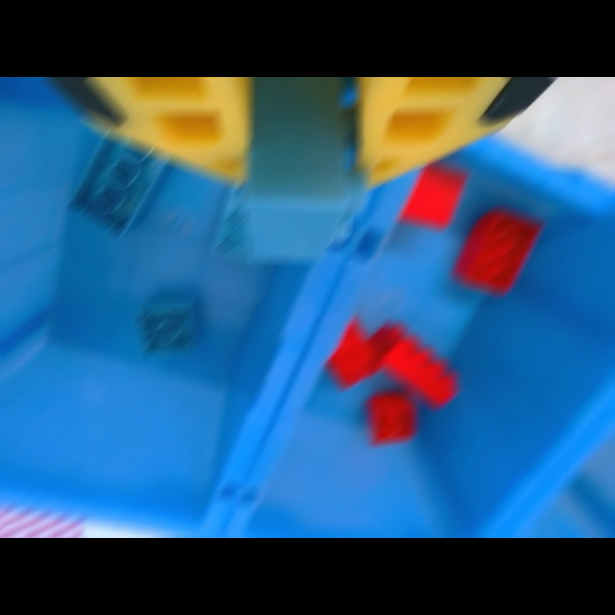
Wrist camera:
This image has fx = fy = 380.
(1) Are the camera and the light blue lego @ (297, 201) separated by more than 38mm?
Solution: yes
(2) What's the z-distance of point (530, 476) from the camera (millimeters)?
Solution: 198mm
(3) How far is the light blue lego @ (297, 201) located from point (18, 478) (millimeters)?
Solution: 195mm
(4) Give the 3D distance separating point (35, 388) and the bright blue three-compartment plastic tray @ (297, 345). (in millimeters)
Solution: 171mm
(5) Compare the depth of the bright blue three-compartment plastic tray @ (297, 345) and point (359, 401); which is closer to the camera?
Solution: the bright blue three-compartment plastic tray @ (297, 345)
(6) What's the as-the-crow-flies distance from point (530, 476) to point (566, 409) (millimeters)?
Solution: 40mm
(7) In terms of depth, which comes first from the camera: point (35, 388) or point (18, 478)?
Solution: point (18, 478)
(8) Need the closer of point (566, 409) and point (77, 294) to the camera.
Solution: point (566, 409)
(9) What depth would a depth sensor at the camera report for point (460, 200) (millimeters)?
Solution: 242mm
